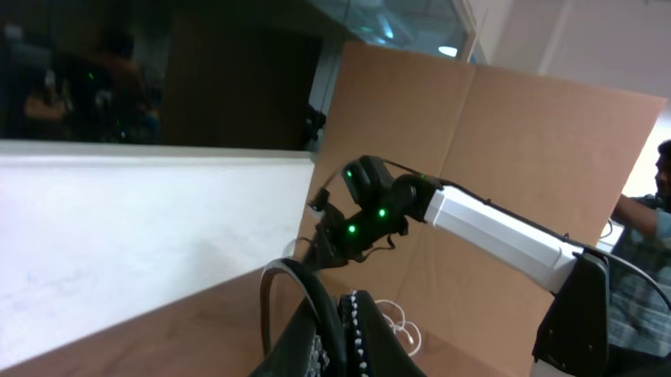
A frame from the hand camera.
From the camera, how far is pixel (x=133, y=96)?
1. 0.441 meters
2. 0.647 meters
2

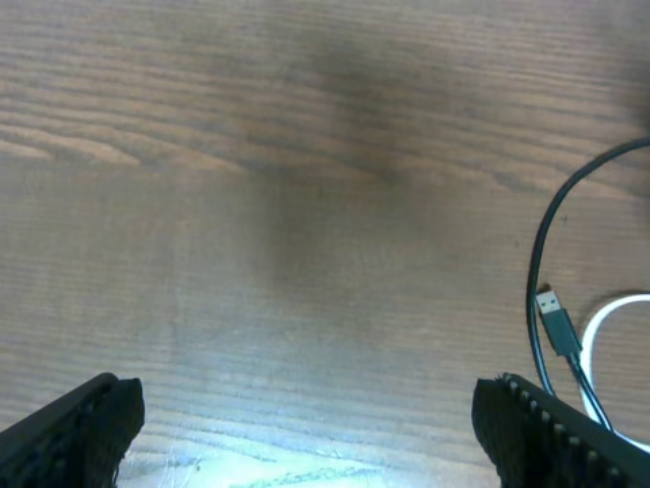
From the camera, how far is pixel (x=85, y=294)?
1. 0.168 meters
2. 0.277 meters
2

